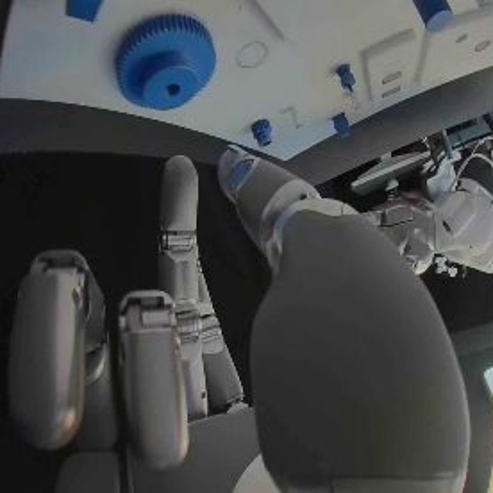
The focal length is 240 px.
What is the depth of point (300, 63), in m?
0.178
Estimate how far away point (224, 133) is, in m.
0.256
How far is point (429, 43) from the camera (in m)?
0.154
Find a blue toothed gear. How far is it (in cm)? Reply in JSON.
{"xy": [165, 61], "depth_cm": 11.0}
